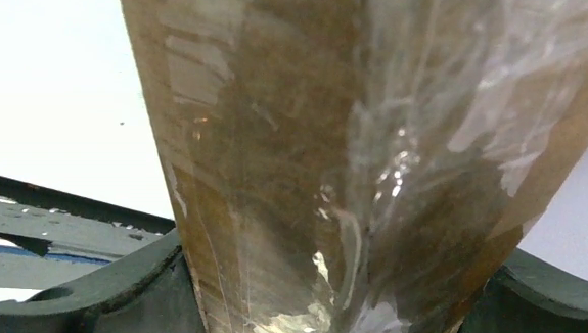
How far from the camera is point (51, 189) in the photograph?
327 millimetres

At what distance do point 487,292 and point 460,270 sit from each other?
0.053ft

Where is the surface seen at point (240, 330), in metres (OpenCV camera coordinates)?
(-0.012, 0.038, 0.103)

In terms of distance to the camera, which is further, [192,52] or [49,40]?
[49,40]

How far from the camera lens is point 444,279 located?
0.08 meters

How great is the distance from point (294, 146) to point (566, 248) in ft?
2.34

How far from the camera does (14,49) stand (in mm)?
224

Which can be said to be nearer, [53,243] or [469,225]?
[469,225]

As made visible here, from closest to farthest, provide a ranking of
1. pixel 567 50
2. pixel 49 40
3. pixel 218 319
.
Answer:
pixel 567 50 → pixel 218 319 → pixel 49 40

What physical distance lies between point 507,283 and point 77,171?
0.981ft

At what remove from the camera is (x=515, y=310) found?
0.08 m

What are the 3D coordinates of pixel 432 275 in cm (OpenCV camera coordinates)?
(2.5, 2.0, 7.7)

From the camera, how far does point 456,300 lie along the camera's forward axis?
0.288ft

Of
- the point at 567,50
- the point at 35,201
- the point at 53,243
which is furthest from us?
the point at 53,243

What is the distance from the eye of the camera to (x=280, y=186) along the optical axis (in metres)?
0.07

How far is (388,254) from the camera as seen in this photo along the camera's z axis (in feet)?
0.23

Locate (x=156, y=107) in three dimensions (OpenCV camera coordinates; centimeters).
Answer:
(-2.0, -0.9, 6.7)

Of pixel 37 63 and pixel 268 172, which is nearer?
pixel 268 172

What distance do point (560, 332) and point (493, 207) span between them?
0.067 ft

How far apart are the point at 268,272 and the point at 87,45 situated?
199mm

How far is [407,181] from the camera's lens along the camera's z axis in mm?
60

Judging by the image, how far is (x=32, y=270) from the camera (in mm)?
394
